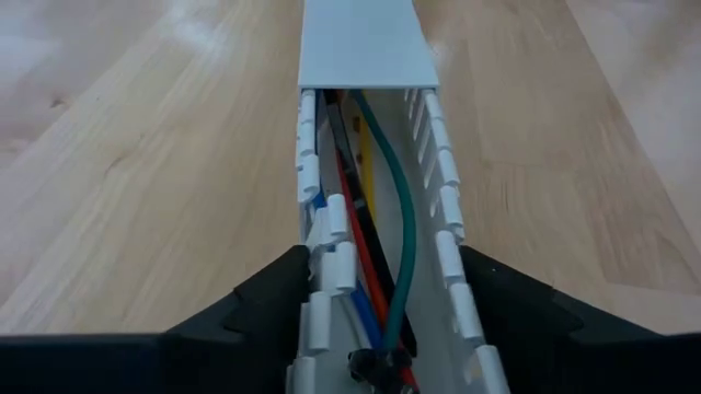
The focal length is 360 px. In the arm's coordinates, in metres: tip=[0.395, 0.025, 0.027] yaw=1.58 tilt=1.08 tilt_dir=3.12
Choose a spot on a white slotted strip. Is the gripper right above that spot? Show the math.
White slotted strip: at (450, 259)
Where the gripper would land: (382, 277)
Offset right in the image ~ 0.014 m
Offset up in the image ~ -0.010 m, ignoring height (the point only appears above the landing spot because of the viewpoint)
Image right, in the arm's axes = (cos(yaw), sin(yaw)) = (cos(1.58), sin(1.58)) = (-0.009, 1.000)
Image up, in the arm's axes = (-sin(yaw), cos(yaw)) = (-1.000, -0.009)
Move = offset right * image right + offset up * image up = 0.014 * (-0.009, 1.000) + (-0.010) * (-1.000, -0.009) = (0.010, 0.014) m
Goal = tip + move = (0.395, 0.025) + (0.010, 0.014) = (0.405, 0.039) m
Length of the move = sqrt(0.010**2 + 0.014**2) = 0.017 m
Lined up (within 0.02 m)? 0.017 < 0.02, so yes
